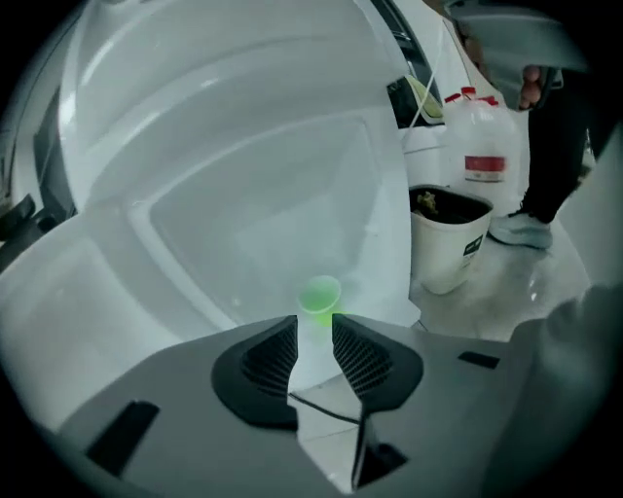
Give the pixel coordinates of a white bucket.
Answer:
(447, 243)

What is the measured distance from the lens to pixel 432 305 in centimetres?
28.5

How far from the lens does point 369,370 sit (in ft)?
0.20

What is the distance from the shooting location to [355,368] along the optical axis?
73mm

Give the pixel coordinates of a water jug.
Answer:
(484, 156)

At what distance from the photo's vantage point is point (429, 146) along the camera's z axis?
434 millimetres

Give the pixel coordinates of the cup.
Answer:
(319,296)

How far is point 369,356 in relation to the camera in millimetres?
63

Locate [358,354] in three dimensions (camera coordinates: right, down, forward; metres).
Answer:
(0.026, 0.062, 0.070)

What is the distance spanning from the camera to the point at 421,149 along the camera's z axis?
439 mm

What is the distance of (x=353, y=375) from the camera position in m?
0.07

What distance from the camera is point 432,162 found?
0.45m

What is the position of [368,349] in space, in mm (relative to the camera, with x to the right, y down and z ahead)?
(28, 53, 63)
